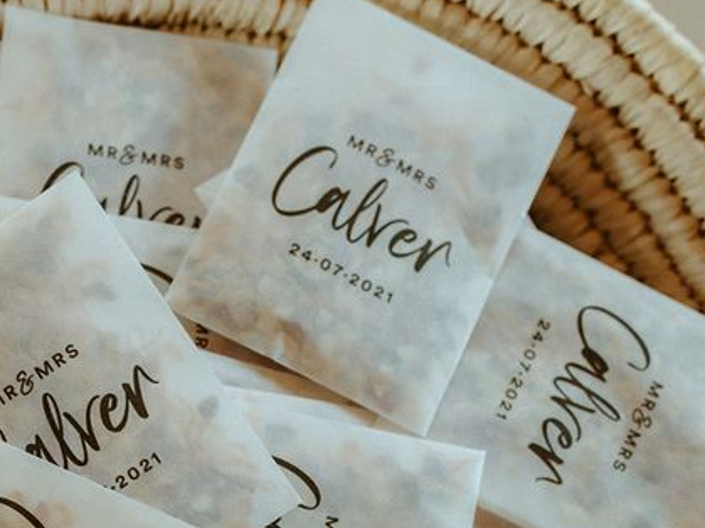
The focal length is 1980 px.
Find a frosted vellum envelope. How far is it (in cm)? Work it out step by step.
Position in the image: (371, 209)
Opposite edges: (300, 370), (441, 41)
Size in pixels = √((441 − 300)² + (370 − 41)²) = 358 px
True size ≈ 10.5 cm
Depth = focal length × true size / size in pixels = 1980 × 10.5 / 358 = 58.1 cm
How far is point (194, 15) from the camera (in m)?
0.604
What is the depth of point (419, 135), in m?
0.584
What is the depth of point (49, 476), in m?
0.536
